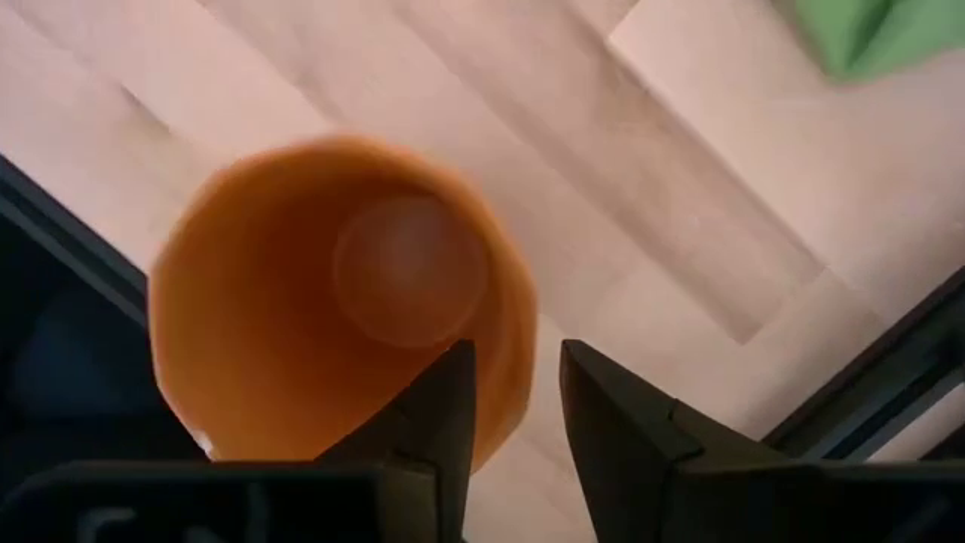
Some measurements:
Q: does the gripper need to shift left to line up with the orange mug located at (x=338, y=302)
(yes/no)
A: yes
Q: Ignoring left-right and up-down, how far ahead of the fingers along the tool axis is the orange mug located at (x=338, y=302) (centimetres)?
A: 7.7 centimetres
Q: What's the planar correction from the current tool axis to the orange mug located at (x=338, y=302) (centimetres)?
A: left: 6.6 centimetres; down: 2.1 centimetres
